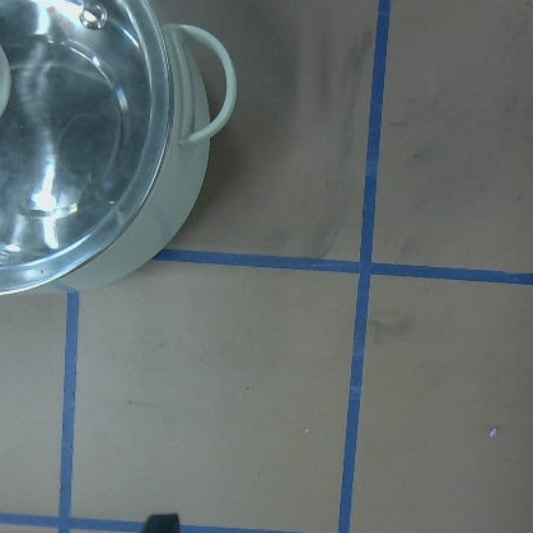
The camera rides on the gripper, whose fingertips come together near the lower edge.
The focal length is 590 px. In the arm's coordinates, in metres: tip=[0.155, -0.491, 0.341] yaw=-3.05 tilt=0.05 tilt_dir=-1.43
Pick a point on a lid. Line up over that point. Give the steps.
Lid: pixel (33, 98)
Going straight down, the gripper lands at: (329, 357)
Offset right in the picture: about -0.192 m
Offset up in the picture: about 0.189 m
Picture right, in the arm's axes = (cos(yaw), sin(yaw)) = (cos(-3.05), sin(-3.05)) = (-0.996, -0.091)
Picture up, in the arm's axes = (-sin(yaw), cos(yaw)) = (0.091, -0.996)
Move = offset right * picture right + offset up * picture up = -0.192 * (-0.996, -0.091) + 0.189 * (0.091, -0.996) = (0.208, -0.171) m
Goal = tip + move = (0.155, -0.491) + (0.208, -0.171) = (0.363, -0.662) m
Distance to move = sqrt(0.208^2 + (-0.171)^2) = 0.269 m
Lined up before moving (within 0.02 m)? 0.269 >= 0.02, so no
